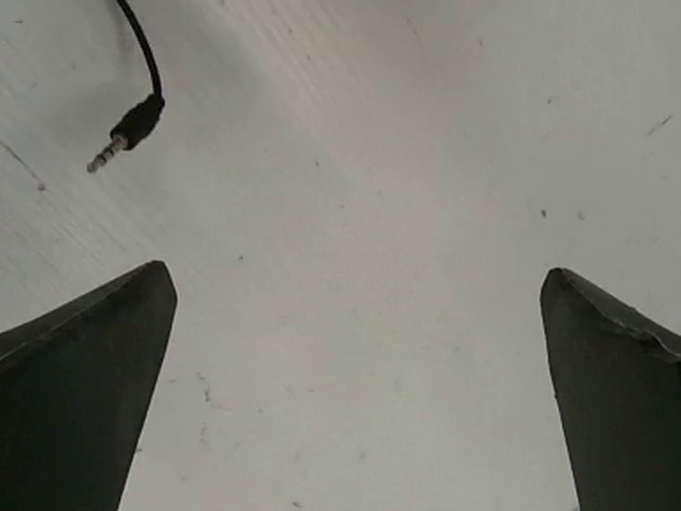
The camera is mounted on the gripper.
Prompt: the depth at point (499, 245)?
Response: 30.0cm

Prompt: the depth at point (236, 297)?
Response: 26.8cm

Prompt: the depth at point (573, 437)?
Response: 12.8cm

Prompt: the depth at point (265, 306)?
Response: 27.4cm

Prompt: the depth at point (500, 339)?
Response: 32.4cm

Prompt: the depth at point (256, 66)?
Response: 23.3cm

